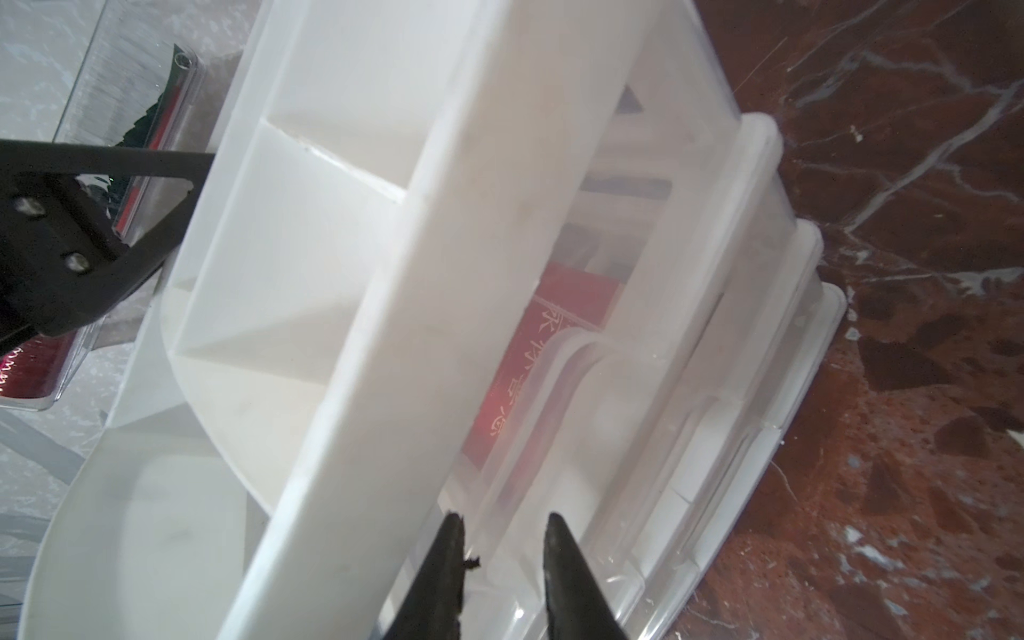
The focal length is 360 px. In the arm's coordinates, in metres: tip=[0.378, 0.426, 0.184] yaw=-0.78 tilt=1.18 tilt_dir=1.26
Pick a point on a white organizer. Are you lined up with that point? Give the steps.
White organizer: pixel (449, 148)
Where the gripper would land, going straight down: (589, 530)
Gap right in the image: about 0.049 m (as if seen from straight overhead; perspective puts the point's pixel left of the landing spot)
Gap up in the image: about 0.044 m
Image right, in the arm's axes = (cos(yaw), sin(yaw)) = (cos(-0.78), sin(-0.78)) = (0.711, -0.703)
Image up, in the arm's axes = (-sin(yaw), cos(yaw)) = (0.703, 0.711)
Move = gap right * image right + gap up * image up = 0.049 * (0.711, -0.703) + 0.044 * (0.703, 0.711) = (0.066, -0.003) m
New position = tip + move = (0.378, 0.426) + (0.066, -0.003) = (0.444, 0.423) m
Distance to move = sqrt(0.066^2 + (-0.003)^2) = 0.066 m
Lined up (within 0.02 m)? 0.066 >= 0.02, so no
